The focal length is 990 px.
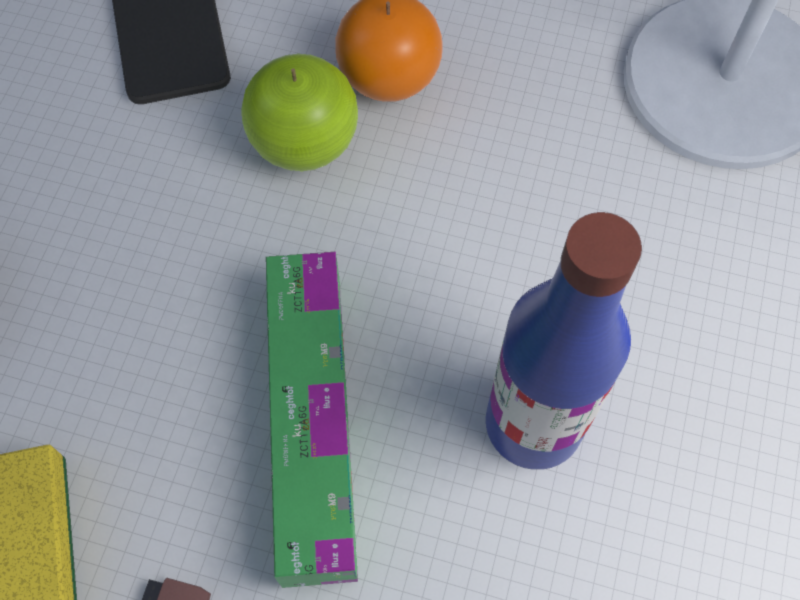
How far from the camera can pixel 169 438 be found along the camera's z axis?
1.973 feet

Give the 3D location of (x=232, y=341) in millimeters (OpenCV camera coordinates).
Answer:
(-106, 26, 628)

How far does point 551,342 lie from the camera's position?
0.448m

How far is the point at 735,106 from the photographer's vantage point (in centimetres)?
68.4

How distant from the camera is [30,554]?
1.791 ft

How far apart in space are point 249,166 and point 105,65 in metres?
0.139

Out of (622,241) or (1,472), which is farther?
(1,472)

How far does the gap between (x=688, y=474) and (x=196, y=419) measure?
298 mm

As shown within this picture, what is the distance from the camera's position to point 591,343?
442mm

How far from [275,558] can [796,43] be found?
0.505 metres

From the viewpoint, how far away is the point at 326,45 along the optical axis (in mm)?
725

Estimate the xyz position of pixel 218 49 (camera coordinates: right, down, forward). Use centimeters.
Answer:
(-13.0, -18.0, 71.3)

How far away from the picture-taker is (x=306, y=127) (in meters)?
0.623

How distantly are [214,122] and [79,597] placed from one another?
0.327m

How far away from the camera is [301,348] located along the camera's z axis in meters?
0.583

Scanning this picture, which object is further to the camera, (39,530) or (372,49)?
(372,49)

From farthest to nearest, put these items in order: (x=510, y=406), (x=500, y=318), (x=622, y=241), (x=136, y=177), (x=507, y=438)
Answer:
(x=136, y=177), (x=500, y=318), (x=507, y=438), (x=510, y=406), (x=622, y=241)
